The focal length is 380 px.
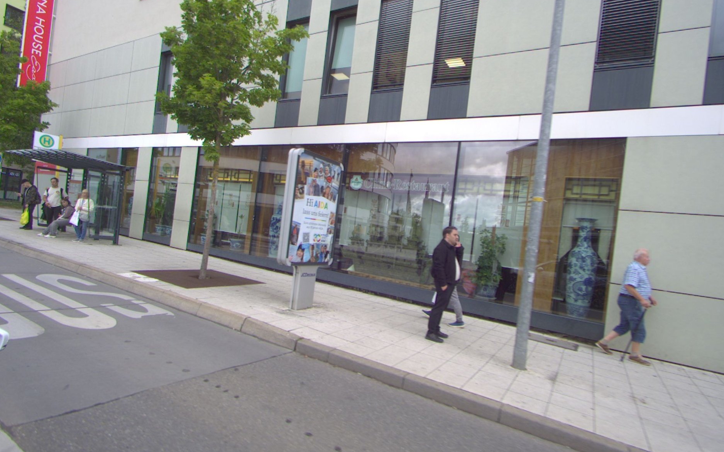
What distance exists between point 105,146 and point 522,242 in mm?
16760

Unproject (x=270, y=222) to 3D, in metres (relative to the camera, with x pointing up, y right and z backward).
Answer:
(0.10, -2.78, -11.60)

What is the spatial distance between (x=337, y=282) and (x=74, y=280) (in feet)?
17.5

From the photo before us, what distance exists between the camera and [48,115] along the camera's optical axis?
63.6ft

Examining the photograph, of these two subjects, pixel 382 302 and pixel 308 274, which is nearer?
pixel 308 274

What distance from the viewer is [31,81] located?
19.1m

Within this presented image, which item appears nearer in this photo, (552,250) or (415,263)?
(552,250)

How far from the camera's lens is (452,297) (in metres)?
5.69

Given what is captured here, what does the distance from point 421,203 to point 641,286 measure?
15.1 ft

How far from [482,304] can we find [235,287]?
5.00 meters

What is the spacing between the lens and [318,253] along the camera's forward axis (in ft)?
21.8

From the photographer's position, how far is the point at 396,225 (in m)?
9.27

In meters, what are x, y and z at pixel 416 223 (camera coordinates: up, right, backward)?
(0.06, 1.29, -9.09)

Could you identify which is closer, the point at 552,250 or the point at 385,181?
the point at 552,250

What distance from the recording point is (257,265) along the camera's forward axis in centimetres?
1100

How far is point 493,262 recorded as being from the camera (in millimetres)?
7923

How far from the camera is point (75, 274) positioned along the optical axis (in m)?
7.89

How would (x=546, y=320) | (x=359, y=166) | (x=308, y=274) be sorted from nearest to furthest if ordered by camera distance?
(x=308, y=274) < (x=546, y=320) < (x=359, y=166)

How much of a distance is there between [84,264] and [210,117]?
13.3ft

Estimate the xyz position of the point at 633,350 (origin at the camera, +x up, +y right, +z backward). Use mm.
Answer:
(-1931, 4381, -6041)

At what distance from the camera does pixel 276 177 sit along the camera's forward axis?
11.5 metres

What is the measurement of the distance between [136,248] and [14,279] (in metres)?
5.30

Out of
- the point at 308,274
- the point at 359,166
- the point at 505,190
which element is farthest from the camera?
the point at 359,166
